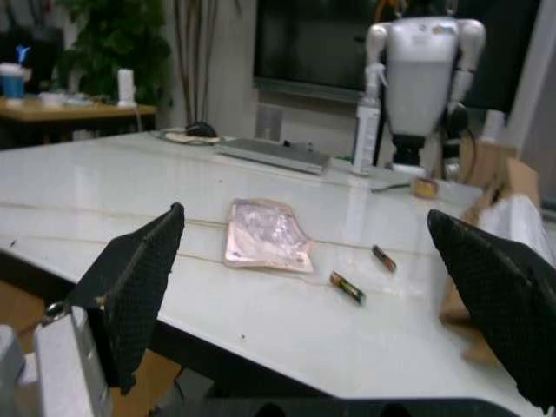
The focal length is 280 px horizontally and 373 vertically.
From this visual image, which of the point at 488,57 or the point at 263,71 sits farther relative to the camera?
the point at 263,71

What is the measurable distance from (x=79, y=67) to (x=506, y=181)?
10.269 ft

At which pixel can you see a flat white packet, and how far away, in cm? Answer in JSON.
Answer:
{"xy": [268, 234], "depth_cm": 39.6}

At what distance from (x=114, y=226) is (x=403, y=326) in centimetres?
36.7

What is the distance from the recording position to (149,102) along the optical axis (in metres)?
2.697

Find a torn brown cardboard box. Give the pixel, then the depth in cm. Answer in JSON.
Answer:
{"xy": [508, 187], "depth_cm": 33.4}

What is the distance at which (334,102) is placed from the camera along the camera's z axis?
2.430 metres

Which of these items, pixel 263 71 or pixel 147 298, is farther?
pixel 263 71

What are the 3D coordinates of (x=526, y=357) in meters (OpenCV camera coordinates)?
(0.069, 0.031, 0.077)

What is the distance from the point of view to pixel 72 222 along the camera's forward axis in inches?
14.80

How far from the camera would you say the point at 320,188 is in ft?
2.034

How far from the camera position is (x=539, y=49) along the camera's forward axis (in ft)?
5.936

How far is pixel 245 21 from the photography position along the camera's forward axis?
2538 mm

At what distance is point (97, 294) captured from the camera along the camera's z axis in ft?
0.233

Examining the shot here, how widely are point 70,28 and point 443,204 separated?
10.394 feet

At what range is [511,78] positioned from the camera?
1877 mm

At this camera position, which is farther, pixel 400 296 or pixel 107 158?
pixel 107 158

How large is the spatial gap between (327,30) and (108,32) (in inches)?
72.69

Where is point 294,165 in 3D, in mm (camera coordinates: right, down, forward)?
(46, -85, 722)
